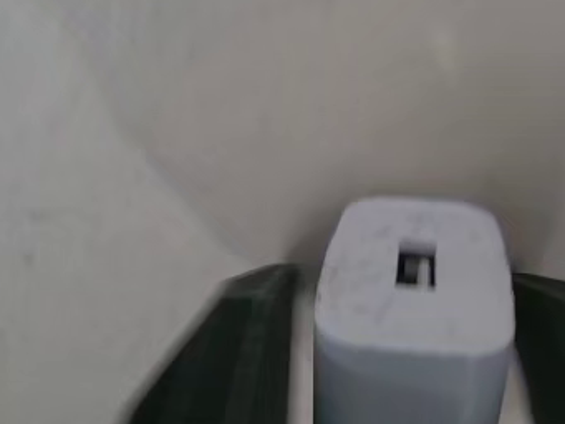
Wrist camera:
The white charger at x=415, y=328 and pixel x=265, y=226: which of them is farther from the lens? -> Pixel x=265, y=226.
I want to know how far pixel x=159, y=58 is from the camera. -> ~3.8 in.
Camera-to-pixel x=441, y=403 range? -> ~3.1 in.
